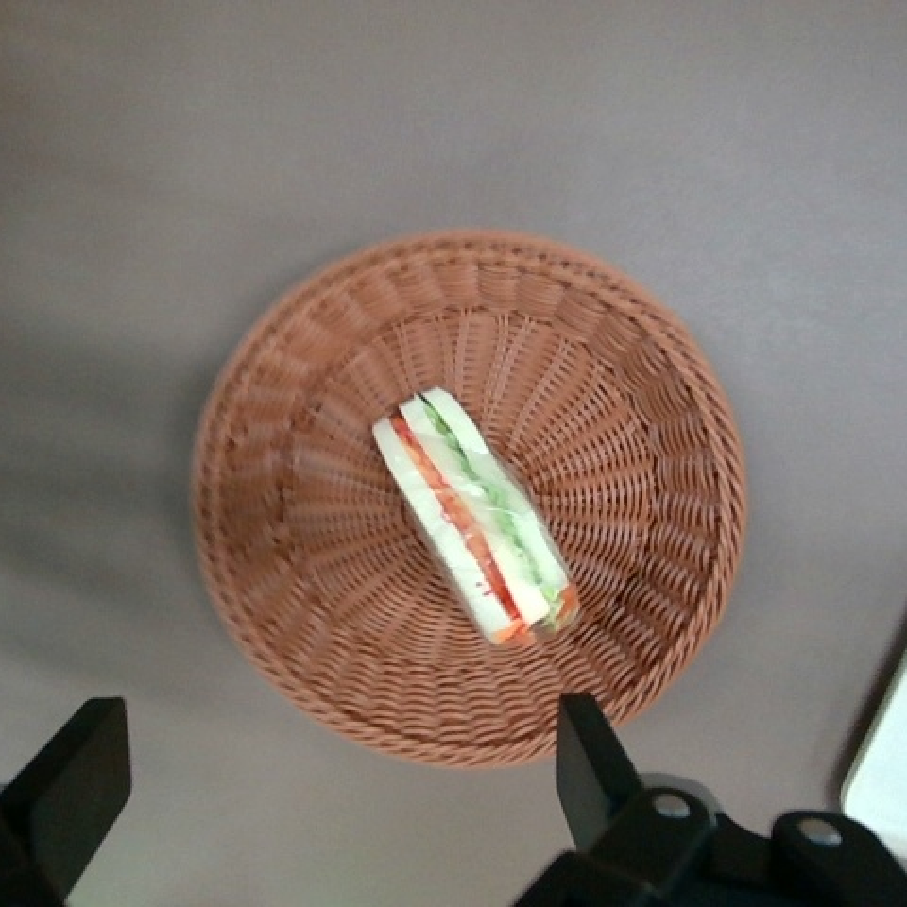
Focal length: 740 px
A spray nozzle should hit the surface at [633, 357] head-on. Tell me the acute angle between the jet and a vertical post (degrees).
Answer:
61
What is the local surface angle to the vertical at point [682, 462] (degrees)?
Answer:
28
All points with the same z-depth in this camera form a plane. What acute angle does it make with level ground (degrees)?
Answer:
12
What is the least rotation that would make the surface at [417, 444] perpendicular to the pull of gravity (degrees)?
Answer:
49
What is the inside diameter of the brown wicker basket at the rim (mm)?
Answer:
275
